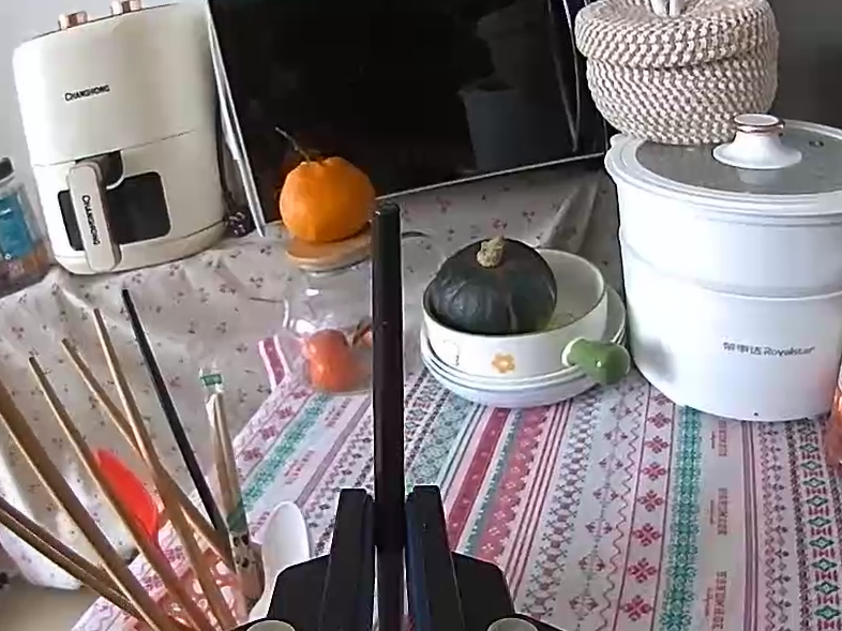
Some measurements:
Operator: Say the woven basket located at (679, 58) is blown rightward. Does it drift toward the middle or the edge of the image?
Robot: the edge
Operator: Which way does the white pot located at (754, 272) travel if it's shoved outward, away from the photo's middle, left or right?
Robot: right
